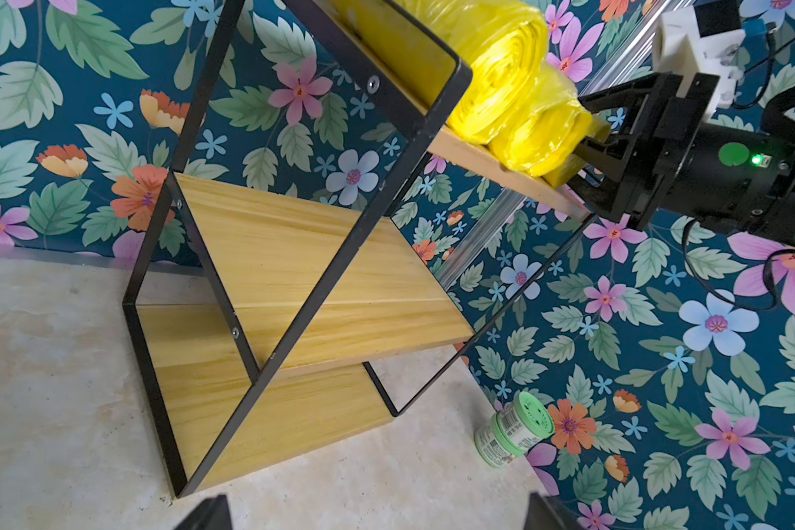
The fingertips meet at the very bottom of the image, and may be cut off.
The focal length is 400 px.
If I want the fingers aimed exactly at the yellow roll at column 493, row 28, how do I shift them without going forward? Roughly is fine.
Right 0.05 m, then up 0.11 m
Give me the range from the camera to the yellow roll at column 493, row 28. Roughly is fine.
Approx. 0.17 m
